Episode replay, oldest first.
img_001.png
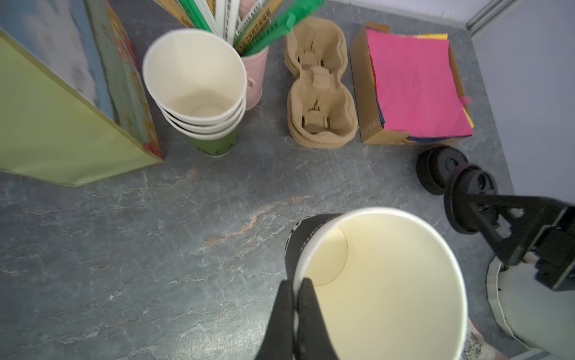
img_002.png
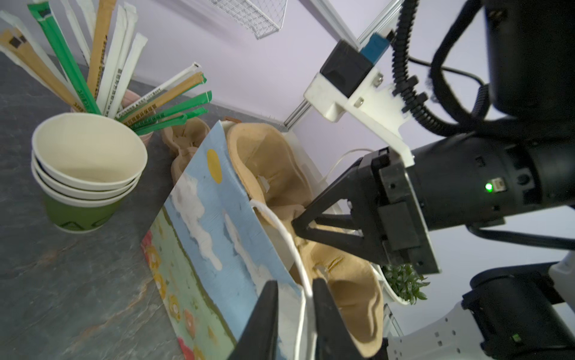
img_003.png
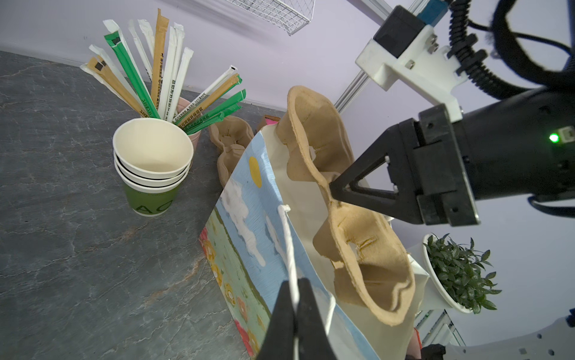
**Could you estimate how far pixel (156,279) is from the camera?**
30.9 centimeters

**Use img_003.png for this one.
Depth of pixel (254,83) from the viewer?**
66.1 centimeters

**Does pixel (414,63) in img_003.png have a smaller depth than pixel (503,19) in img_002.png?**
No

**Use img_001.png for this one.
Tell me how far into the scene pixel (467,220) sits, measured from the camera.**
25.2 centimeters

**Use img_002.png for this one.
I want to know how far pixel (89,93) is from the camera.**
22.7 centimeters

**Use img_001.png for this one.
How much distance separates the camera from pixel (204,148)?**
26.1 centimeters

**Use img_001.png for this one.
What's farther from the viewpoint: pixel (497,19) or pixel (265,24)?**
Pixel (497,19)

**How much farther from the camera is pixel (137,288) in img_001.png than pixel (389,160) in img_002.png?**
12.5 centimeters

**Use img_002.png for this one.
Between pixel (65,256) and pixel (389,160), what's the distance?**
39.2 centimeters

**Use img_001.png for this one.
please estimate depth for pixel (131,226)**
27.3 centimeters

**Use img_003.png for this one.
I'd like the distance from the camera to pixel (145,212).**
33.1 centimeters

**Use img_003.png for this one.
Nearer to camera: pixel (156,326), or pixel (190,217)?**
Pixel (156,326)

